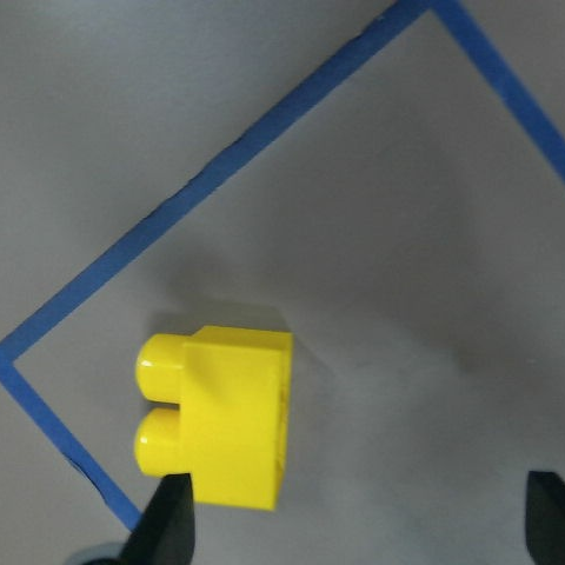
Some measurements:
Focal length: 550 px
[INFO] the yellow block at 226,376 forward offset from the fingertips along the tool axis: 2.9 cm
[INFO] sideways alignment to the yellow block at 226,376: 4.5 cm to the left
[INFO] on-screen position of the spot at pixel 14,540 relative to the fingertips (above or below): below
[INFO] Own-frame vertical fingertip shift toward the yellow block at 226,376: up
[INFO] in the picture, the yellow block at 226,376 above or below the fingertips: above
